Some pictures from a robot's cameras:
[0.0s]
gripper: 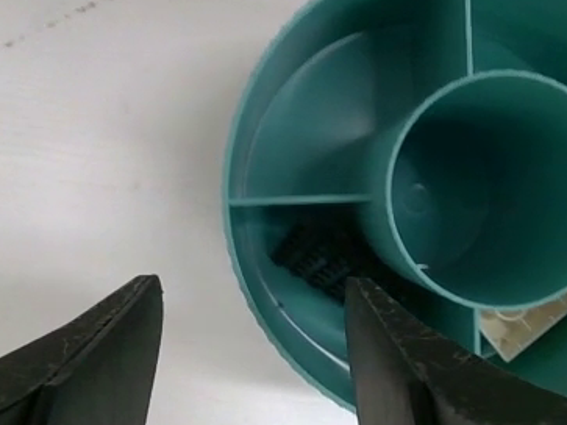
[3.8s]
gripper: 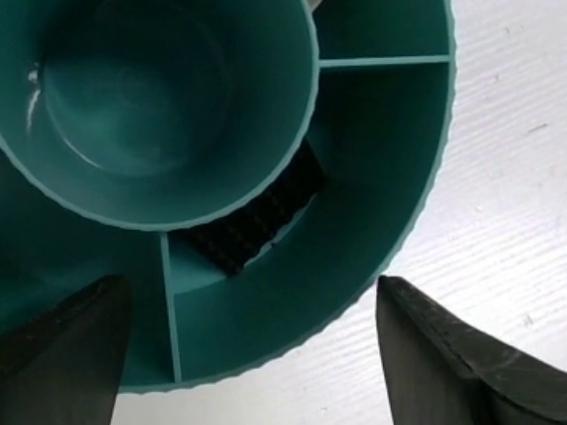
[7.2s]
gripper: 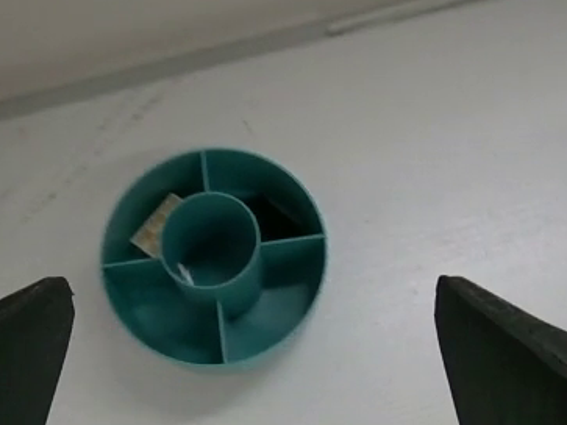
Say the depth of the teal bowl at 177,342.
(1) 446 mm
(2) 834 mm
1
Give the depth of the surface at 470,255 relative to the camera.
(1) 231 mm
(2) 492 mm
2
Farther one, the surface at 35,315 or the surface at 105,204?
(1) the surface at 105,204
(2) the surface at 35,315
1
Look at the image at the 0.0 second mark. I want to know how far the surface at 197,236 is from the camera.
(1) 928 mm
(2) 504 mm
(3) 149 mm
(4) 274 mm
4
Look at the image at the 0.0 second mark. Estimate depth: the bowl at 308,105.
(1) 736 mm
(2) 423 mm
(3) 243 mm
3
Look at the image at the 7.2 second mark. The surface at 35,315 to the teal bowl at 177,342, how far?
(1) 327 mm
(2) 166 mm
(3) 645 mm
1
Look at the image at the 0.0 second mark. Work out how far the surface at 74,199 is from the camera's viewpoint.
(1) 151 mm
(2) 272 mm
2
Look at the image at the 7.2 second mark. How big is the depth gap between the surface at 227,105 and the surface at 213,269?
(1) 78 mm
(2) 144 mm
1
